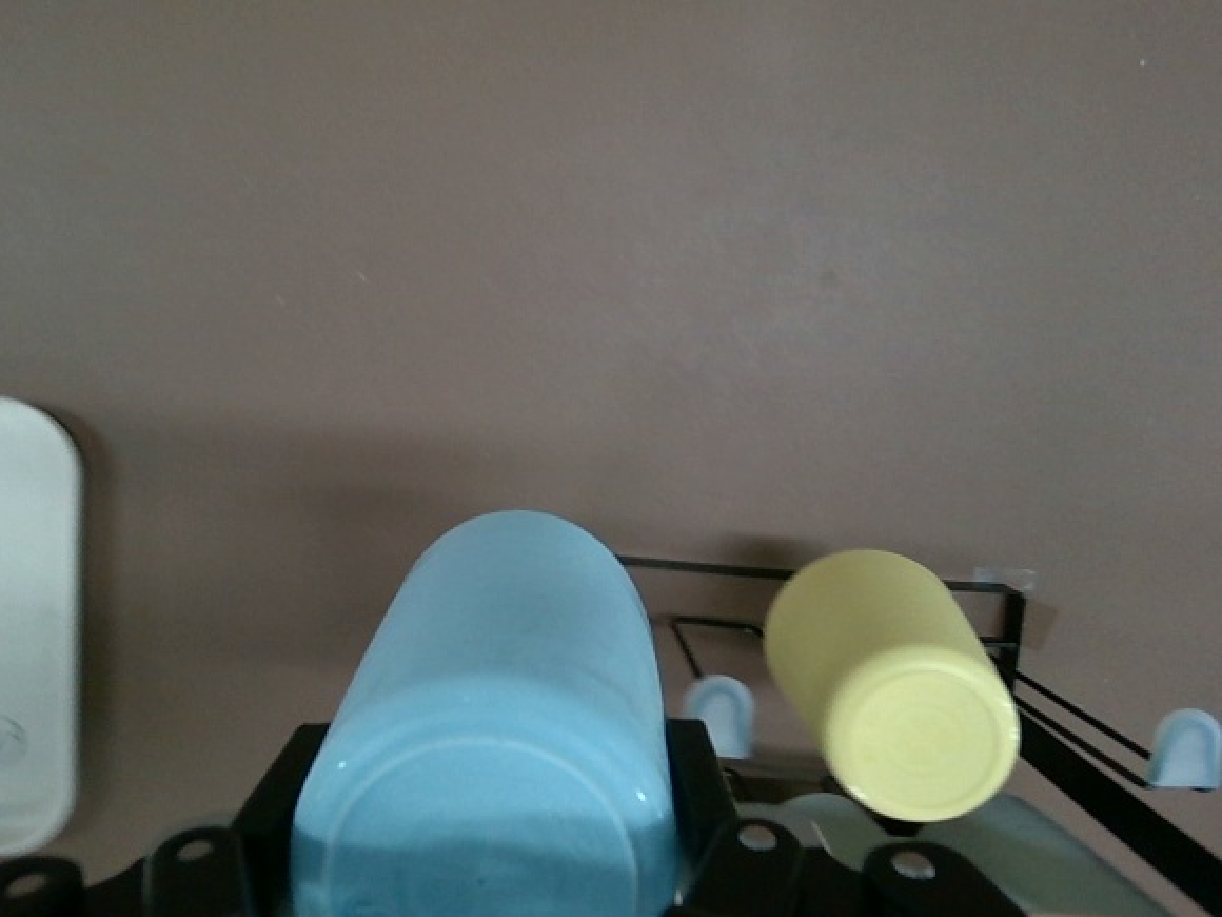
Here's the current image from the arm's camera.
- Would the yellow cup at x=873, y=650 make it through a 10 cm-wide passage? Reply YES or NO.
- YES
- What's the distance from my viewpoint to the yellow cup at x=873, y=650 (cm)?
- 24.8 cm
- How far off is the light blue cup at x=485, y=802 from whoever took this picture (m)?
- 0.113 m
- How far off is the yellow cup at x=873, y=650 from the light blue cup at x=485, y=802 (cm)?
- 17.2 cm
